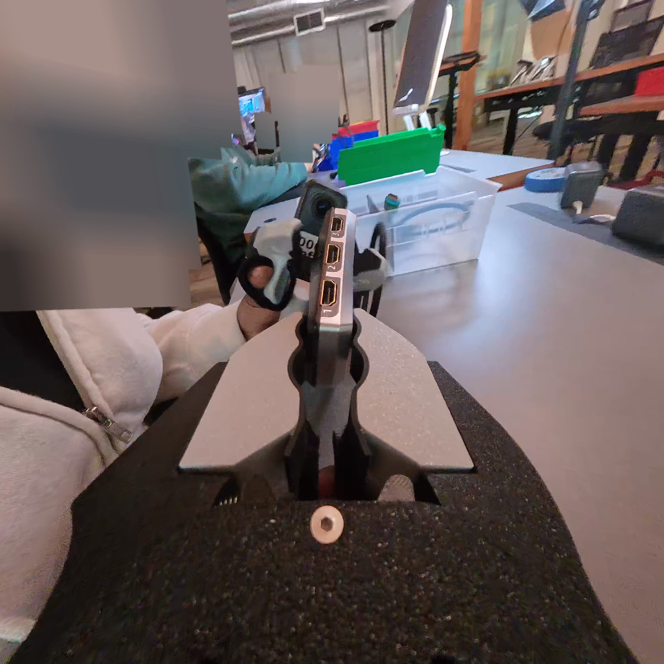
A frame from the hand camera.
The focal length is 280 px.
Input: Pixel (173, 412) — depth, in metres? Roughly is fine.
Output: Roughly 0.08 metres.
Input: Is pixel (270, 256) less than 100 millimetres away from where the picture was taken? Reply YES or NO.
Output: NO
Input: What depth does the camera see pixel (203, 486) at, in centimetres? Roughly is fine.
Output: About 6 centimetres.
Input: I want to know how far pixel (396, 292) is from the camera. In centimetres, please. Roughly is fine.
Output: 40 centimetres.
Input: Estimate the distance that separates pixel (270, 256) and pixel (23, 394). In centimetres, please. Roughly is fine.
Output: About 15 centimetres.
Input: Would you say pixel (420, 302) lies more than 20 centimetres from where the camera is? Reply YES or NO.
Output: YES
